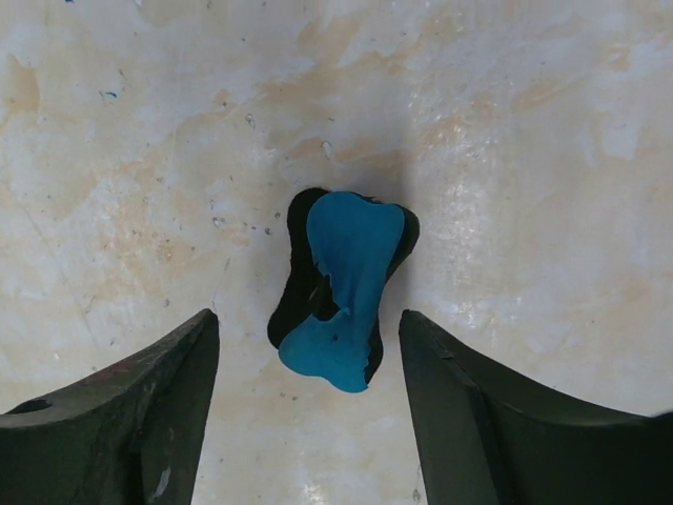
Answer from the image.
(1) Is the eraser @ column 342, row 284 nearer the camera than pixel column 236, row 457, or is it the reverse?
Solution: Going with the eraser @ column 342, row 284.
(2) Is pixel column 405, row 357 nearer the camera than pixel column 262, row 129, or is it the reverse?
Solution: Going with pixel column 405, row 357.
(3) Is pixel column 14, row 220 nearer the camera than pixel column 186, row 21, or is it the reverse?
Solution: Going with pixel column 186, row 21.
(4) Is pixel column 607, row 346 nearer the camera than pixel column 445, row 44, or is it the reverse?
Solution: Going with pixel column 445, row 44.
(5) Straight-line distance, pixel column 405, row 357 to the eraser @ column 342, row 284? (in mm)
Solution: Close to 34 mm.
